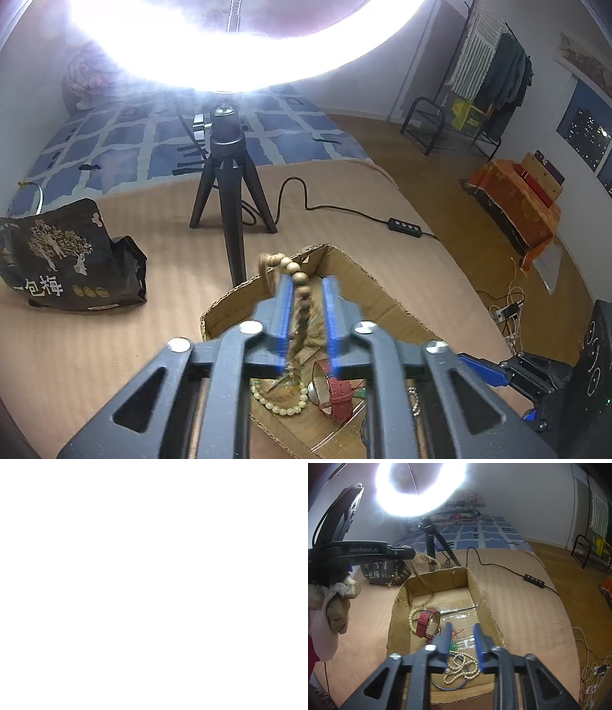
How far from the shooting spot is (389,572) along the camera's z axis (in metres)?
0.326

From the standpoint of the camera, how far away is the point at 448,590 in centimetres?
31.3

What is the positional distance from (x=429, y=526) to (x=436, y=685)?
13.77 inches

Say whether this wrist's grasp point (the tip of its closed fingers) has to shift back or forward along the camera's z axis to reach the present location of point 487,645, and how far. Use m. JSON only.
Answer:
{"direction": "back", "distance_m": 0.045}

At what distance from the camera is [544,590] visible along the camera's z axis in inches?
11.00

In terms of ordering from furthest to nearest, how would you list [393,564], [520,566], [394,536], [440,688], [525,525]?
1. [525,525]
2. [394,536]
3. [520,566]
4. [393,564]
5. [440,688]

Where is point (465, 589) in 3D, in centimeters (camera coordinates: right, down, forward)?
(1.1, -1.3, 30.6)

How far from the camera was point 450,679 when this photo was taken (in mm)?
158

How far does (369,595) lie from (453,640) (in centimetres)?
38.5

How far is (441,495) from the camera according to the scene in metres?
0.178

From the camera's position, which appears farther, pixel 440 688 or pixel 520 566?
pixel 520 566

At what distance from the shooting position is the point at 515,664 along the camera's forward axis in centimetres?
6.3

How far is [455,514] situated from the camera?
2.795 ft

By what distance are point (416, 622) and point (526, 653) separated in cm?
24.5

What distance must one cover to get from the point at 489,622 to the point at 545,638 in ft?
0.469

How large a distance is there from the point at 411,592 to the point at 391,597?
99mm

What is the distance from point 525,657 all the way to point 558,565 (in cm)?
137.1

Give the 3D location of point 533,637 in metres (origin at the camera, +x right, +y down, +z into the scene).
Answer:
(0.152, 0.089, 0.197)

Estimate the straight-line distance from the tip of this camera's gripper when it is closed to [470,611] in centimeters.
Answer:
12.9

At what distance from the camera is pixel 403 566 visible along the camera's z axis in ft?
1.170

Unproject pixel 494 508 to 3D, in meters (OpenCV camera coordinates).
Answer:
(0.413, -1.063, 1.107)

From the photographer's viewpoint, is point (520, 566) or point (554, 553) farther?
point (554, 553)

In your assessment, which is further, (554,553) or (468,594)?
(554,553)

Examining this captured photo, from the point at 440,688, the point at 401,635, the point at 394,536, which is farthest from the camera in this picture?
the point at 394,536

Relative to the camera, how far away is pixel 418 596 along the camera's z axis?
0.307 metres

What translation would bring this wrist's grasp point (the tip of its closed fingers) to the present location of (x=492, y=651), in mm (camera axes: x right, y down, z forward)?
(22, 4, -53)

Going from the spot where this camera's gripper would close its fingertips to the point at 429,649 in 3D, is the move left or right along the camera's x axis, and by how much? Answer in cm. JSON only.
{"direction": "left", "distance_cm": 2.3}
